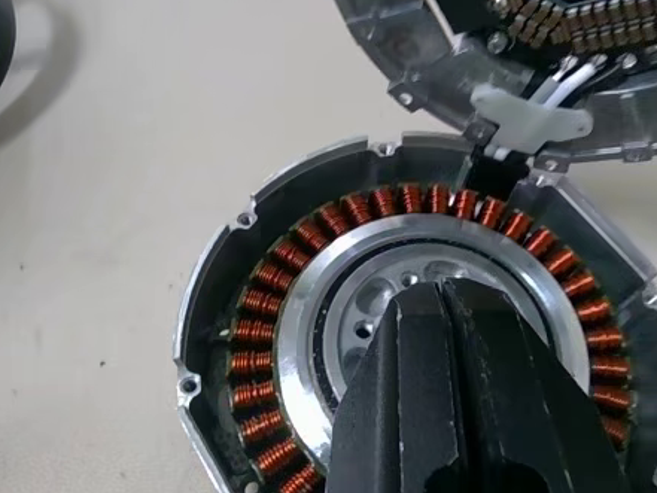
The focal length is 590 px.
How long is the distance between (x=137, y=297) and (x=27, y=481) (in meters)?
0.043

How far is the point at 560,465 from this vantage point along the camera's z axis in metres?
0.061

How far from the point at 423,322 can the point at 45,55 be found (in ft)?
0.496

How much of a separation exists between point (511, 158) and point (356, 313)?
48 millimetres

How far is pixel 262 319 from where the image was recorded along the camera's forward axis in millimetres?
118

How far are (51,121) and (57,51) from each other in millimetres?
27

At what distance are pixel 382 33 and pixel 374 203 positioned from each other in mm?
36

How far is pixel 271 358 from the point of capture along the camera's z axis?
4.45 inches

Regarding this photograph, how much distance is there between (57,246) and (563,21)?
0.124 metres

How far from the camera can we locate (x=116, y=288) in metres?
0.142

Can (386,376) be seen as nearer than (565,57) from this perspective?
Yes

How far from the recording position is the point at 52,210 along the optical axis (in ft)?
0.497

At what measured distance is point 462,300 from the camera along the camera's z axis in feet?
0.289

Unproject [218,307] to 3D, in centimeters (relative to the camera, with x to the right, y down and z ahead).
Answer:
(-2.1, 1.2, 11.8)

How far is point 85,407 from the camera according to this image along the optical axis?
12.8 centimetres

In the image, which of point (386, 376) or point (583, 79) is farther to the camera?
point (583, 79)

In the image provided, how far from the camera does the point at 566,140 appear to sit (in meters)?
0.119

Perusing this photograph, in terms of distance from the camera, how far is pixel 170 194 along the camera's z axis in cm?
15.5

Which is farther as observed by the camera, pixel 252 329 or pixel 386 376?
pixel 252 329

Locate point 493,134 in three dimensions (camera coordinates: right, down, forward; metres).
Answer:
(0.035, -0.024, 0.122)

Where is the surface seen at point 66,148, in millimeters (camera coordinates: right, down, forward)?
(-70, -26, 161)
